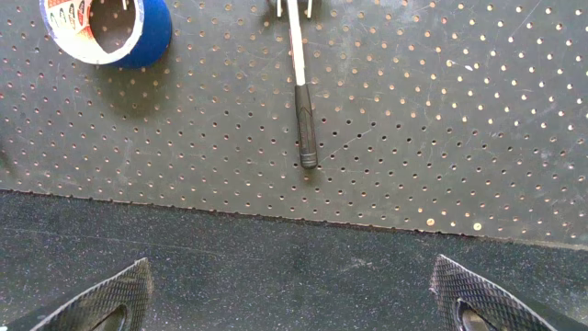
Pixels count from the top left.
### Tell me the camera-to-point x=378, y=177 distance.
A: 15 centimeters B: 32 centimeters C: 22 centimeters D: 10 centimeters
B

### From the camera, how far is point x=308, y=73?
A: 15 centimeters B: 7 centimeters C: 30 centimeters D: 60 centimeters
C

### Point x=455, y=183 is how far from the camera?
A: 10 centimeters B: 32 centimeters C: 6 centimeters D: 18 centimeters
B

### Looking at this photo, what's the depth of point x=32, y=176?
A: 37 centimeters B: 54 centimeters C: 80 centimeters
A

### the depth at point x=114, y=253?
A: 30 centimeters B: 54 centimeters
A

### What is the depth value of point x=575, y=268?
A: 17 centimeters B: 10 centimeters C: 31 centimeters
C

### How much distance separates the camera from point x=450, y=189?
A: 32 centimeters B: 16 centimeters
A

